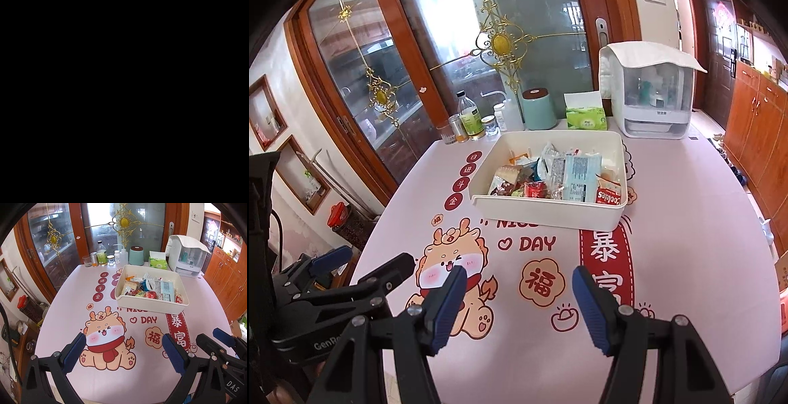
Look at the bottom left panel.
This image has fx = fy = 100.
Measured from the camera, the closer of the white countertop appliance @ column 187, row 257 and the pink printed tablecloth @ column 108, row 373 is the pink printed tablecloth.
The real-world distance between the white countertop appliance @ column 187, row 257 and the green tissue box @ column 157, row 261 is approximately 22.6 cm.
From the viewpoint of this photo, the teal canister @ column 136, row 255 is 57.5 cm away.
From the viewpoint of this photo, the spot at pixel column 86, row 308 is 42.4 cm away.
From the lens, the cream plastic bin @ column 151, row 304 is about 36.0 cm away.
